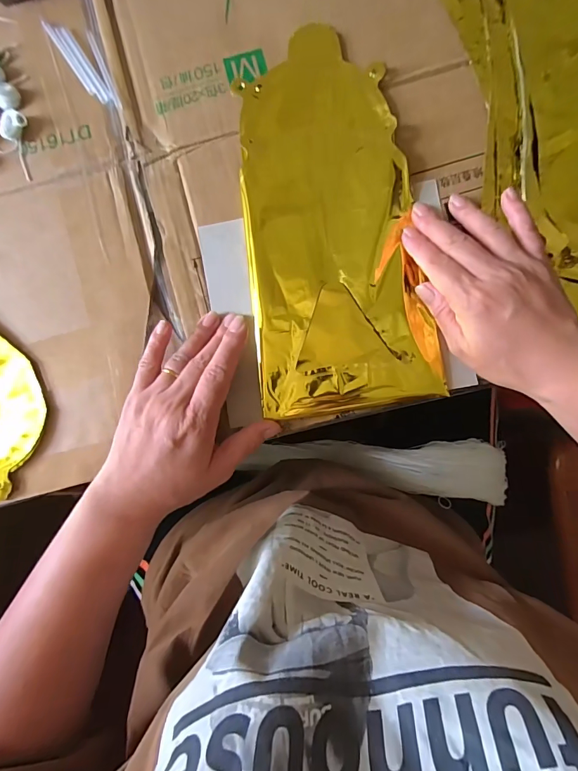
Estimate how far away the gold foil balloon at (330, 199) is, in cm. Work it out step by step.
Edges: (297, 29), (365, 408)
Actual size ≈ 30.3 cm
Apparent size = √((365 − 297)² + (408 − 29)²) = 385 px
Focal length ≈ 390 px
Depth = focal length × actual size ÷ apparent size = 390 × 30.3 ÷ 385 = 30.7 cm
